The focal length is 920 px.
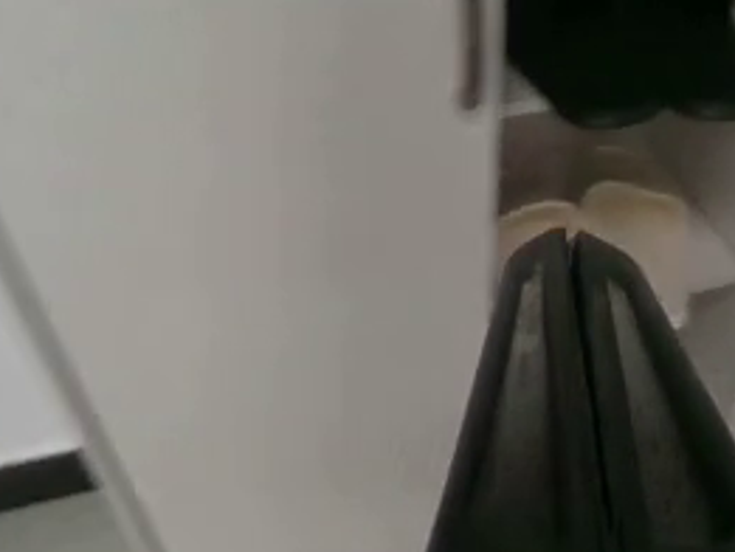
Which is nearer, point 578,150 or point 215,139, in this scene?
point 215,139

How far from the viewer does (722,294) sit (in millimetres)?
736

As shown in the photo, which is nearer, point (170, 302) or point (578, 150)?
point (170, 302)

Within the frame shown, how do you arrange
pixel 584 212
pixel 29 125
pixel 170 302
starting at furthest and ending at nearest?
pixel 584 212 → pixel 170 302 → pixel 29 125

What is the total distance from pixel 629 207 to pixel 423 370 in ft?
0.836

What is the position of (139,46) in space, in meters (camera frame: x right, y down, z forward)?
(-0.086, -0.089, 0.377)

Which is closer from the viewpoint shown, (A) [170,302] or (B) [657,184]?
(A) [170,302]

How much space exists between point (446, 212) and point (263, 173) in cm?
9.9

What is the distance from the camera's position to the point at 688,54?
0.532 metres

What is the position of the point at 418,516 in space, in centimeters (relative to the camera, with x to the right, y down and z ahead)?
(3.9, 17.9, 69.1)

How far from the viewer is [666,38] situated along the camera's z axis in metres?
0.542

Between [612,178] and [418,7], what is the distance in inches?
16.48

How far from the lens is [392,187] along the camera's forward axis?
1.500ft

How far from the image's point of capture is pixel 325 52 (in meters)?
0.397

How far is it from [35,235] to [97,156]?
4.8cm

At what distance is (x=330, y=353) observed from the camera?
0.534 metres

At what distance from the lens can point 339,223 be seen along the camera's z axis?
467 mm

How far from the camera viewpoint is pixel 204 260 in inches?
18.13

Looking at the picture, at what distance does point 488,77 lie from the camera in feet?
1.389

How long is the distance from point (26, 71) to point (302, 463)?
1.024 feet

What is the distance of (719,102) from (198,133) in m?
0.289

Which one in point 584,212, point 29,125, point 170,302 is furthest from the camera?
point 584,212

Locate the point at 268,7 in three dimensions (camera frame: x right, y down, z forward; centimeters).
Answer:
(-3.7, -10.6, 37.8)
